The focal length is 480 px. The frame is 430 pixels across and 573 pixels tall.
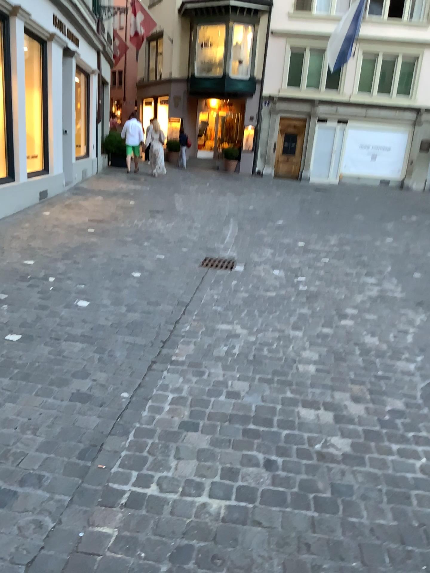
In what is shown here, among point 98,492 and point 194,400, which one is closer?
point 98,492

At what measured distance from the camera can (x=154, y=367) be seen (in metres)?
2.81

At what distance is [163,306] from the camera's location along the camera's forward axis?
379 cm

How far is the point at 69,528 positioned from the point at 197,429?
76 centimetres

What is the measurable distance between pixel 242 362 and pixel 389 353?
3.06ft

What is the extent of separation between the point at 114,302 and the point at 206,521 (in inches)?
90.8

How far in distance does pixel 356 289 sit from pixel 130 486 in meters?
2.87

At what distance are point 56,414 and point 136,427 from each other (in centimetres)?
39

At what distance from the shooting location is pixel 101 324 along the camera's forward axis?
10.9 ft

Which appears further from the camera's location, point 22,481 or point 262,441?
point 262,441

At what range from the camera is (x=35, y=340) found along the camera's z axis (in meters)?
2.94

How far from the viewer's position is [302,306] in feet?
12.7

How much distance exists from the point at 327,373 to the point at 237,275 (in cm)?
198

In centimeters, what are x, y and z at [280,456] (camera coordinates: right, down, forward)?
(28, 76, 207)

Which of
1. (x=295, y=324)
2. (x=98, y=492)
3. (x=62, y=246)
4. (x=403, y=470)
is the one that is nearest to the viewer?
(x=98, y=492)

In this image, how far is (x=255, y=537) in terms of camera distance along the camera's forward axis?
161cm

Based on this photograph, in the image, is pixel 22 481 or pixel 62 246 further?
pixel 62 246

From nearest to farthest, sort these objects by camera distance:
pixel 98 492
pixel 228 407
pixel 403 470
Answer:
pixel 98 492 < pixel 403 470 < pixel 228 407

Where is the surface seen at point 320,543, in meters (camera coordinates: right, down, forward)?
(0.35, 0.88, 1.59)

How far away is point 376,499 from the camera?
6.07 feet

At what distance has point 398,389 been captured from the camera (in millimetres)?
2611

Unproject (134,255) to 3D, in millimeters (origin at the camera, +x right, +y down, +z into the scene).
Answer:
(-798, -250, 4770)

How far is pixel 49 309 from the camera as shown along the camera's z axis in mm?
3455
